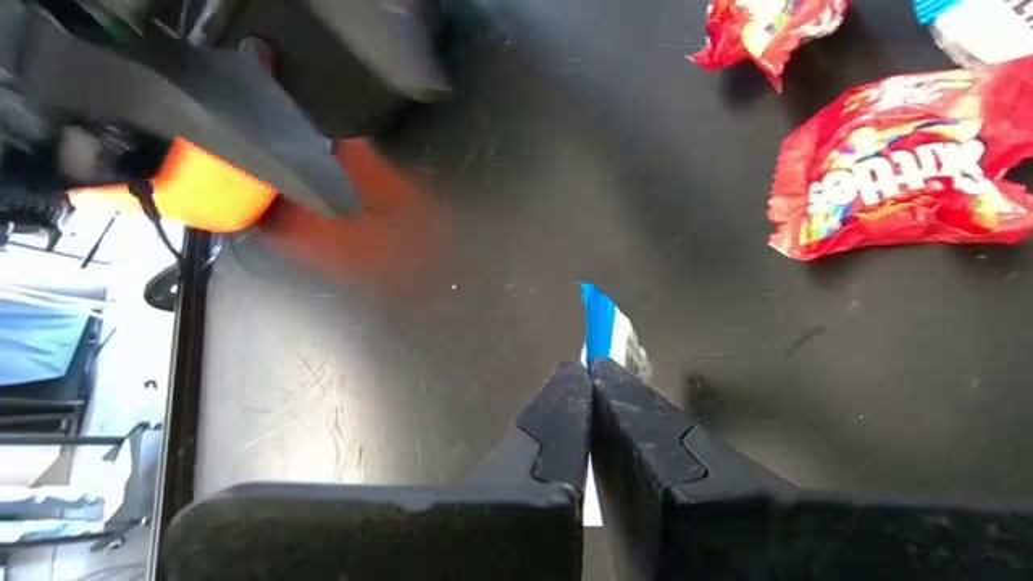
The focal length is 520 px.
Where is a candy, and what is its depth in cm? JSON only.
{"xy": [894, 162], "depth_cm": 15.0}
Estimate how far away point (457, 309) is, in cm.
29.5
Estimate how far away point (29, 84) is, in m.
0.13
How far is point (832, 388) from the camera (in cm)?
16.9
